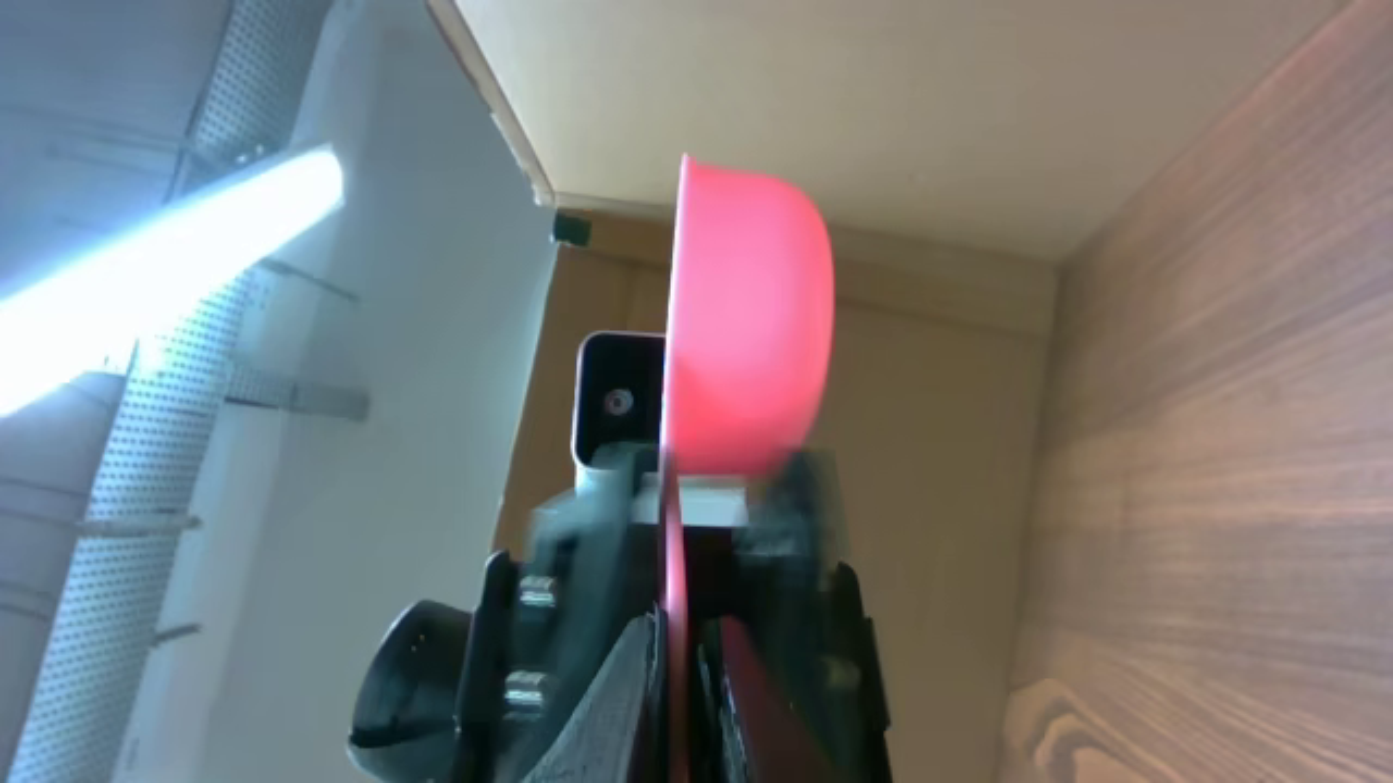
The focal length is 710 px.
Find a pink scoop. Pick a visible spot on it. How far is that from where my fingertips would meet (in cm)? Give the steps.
Where the fingertips would meet: at (687, 649), depth ≈ 9.5 cm
Pink scoop: at (752, 249), depth ≈ 13.5 cm
Ahead = object depth - fingertip depth = 13.5 - 9.5 = 4.0 cm
Right of the fingertips ≈ 1.2 cm
Down from the fingertips ≈ -6.2 cm
Distance = √(ahead² + right² + down²) = √(4.0² + 1.2² + (-6.2)²) = 7.5 cm
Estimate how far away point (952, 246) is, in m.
1.005
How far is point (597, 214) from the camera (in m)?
1.110
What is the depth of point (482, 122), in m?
2.334
